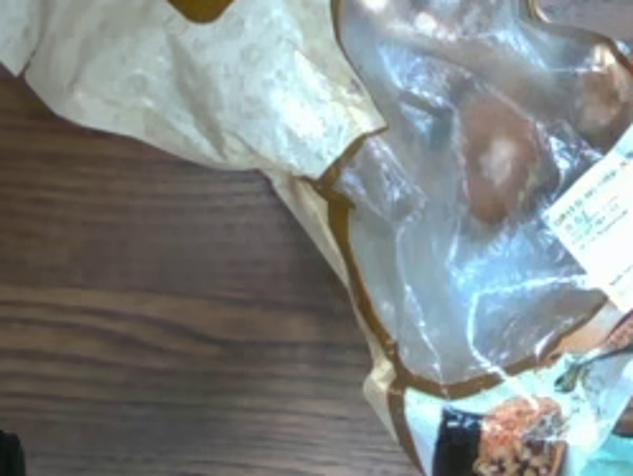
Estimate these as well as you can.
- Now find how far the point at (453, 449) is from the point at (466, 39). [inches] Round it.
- 4 inches
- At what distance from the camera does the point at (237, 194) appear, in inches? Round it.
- 10 inches
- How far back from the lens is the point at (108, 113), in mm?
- 219 millimeters
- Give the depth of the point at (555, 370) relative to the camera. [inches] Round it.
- 9 inches
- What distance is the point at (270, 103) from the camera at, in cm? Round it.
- 20 centimeters
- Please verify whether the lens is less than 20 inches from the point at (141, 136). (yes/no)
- Yes
